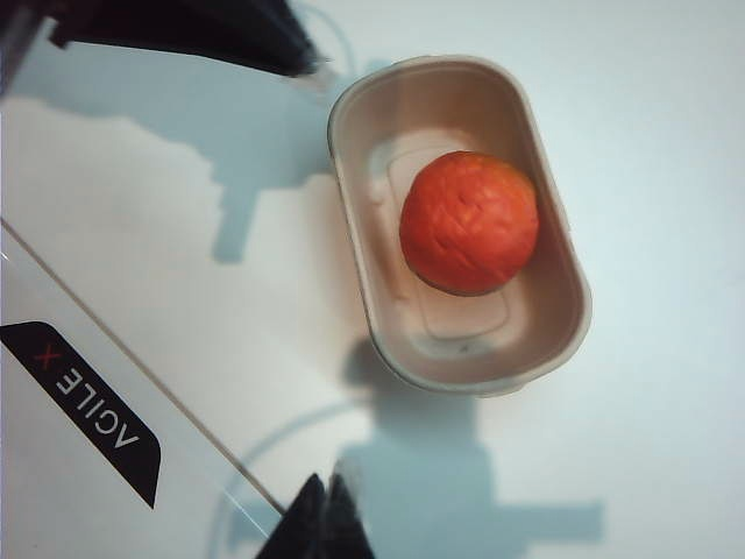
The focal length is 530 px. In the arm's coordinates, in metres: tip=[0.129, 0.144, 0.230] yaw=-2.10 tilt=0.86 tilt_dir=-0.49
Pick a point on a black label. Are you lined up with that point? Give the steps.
Black label: at (87, 408)
Going straight down, the gripper lands at: (383, 457)
Error right in the picture ≈ -0.172 m
Error up in the picture ≈ 0.023 m
Picture right, in the arm's axes = (cos(yaw), sin(yaw)) = (cos(-2.10), sin(-2.10)) = (-0.505, -0.863)
Picture up, in the arm's axes = (-sin(yaw), cos(yaw)) = (0.863, -0.505)
Move = error right × picture right + error up × picture up = -0.172 × (-0.505, -0.863) + 0.023 × (0.863, -0.505) = (0.107, 0.137) m
Target = tip + move = (0.129, 0.144) + (0.107, 0.137) = (0.236, 0.281) m
Length of the move = √(0.107² + 0.137²) = 0.174 m
Lined up (within 0.02 m)? 0.174 ≥ 0.02, so no
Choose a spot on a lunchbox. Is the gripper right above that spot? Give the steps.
Lunchbox: at (355, 223)
Going straight down, the gripper lands at: (383, 457)
Error right in the picture ≈ -0.015 m
Error up in the picture ≈ 0.121 m
Picture right, in the arm's axes = (cos(yaw), sin(yaw)) = (cos(-2.10), sin(-2.10)) = (-0.505, -0.863)
Picture up, in the arm's axes = (-sin(yaw), cos(yaw)) = (0.863, -0.505)
Move = error right × picture right + error up × picture up = -0.015 × (-0.505, -0.863) + 0.121 × (0.863, -0.505) = (0.112, -0.048) m
Target = tip + move = (0.129, 0.144) + (0.112, -0.048) = (0.241, 0.096) m
Length of the move = √(0.112² + (-0.048)²) = 0.122 m
Lined up (within 0.02 m)? 0.122 ≥ 0.02, so no
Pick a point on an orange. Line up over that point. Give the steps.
Orange: at (468, 223)
Going straight down, the gripper lands at: (383, 457)
Error right in the picture ≈ 0.043 m
Error up in the picture ≈ 0.111 m
Picture right, in the arm's axes = (cos(yaw), sin(yaw)) = (cos(-2.10), sin(-2.10)) = (-0.505, -0.863)
Picture up, in the arm's axes = (-sin(yaw), cos(yaw)) = (0.863, -0.505)
Move = error right × picture right + error up × picture up = 0.043 × (-0.505, -0.863) + 0.111 × (0.863, -0.505) = (0.074, -0.093) m
Target = tip + move = (0.129, 0.144) + (0.074, -0.093) = (0.203, 0.051) m
Length of the move = √(0.074² + (-0.093)²) = 0.119 m
Lined up already (within 0.02 m)? 0.119 ≥ 0.02, so no
